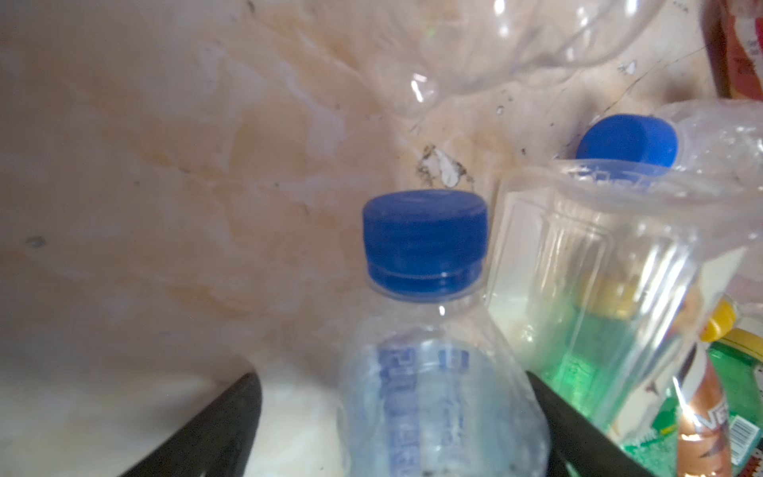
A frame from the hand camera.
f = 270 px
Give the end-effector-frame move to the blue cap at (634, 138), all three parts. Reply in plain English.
In the tool frame, the blue cap at (634, 138) is offset from the fingertips by 10.7cm to the right, 7.1cm up and 5.8cm forward.
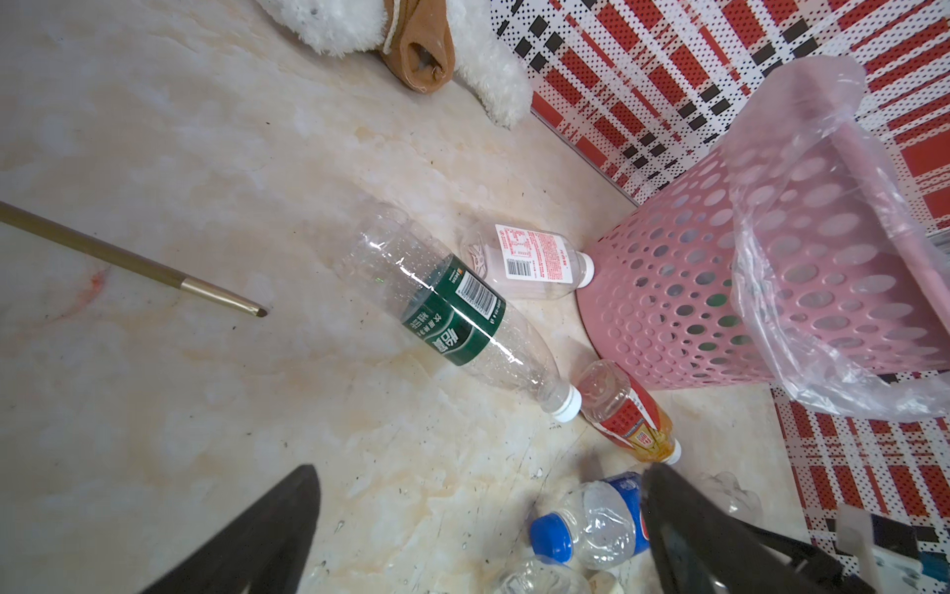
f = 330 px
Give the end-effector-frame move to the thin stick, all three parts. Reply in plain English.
In the tool frame, the thin stick is offset from the fingertips by 17.0cm to the left, 0.5cm up and 11.5cm forward.
